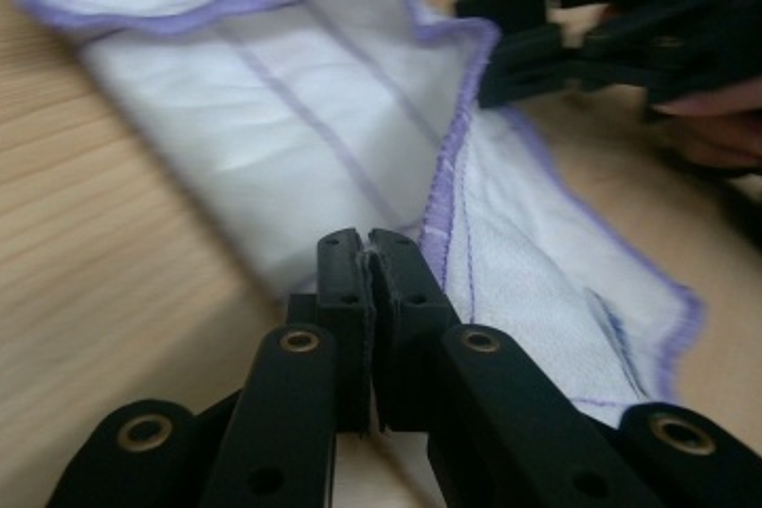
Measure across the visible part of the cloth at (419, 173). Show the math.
Actual size ≈ 21.3 cm
Endpoints: (80, 44), (648, 260)
Size in the image = √((648 − 80)² + (260 − 44)²) = 608 px
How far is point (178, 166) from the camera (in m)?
0.128
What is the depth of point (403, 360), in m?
0.076
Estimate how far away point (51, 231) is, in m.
0.110
